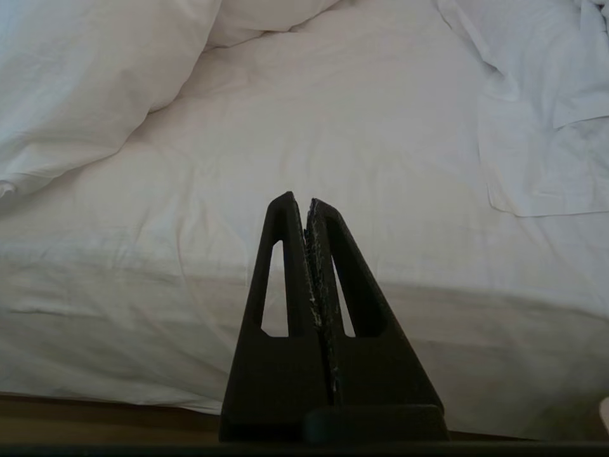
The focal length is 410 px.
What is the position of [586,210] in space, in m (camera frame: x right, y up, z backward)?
(0.248, 0.016, -0.379)

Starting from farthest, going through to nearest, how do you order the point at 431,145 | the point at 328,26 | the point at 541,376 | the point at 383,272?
the point at 328,26, the point at 431,145, the point at 541,376, the point at 383,272

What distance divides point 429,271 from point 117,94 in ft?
1.155

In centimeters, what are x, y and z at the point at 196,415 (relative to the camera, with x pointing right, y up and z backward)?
(-14.7, -25.3, -54.2)

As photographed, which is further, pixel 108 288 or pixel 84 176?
pixel 84 176

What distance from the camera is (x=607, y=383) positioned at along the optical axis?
0.380 metres

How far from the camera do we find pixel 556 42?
0.472 m

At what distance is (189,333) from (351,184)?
0.693 feet

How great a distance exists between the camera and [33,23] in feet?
1.297

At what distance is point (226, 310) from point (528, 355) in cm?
26.9

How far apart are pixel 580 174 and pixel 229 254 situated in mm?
330

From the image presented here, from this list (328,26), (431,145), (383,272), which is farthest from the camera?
(328,26)

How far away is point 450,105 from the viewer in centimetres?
50.8

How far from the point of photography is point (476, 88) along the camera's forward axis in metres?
0.540

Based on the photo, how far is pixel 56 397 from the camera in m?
0.473

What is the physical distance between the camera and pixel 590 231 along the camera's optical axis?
1.209 feet

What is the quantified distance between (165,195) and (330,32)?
50.3cm

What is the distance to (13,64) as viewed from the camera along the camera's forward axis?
388 millimetres

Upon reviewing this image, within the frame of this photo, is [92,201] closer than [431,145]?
Yes

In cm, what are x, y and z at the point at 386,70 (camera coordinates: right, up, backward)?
(11.7, 22.8, -60.3)

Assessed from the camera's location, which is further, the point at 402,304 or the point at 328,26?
the point at 328,26

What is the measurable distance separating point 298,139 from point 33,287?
31.3 cm

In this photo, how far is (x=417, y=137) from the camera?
458 mm
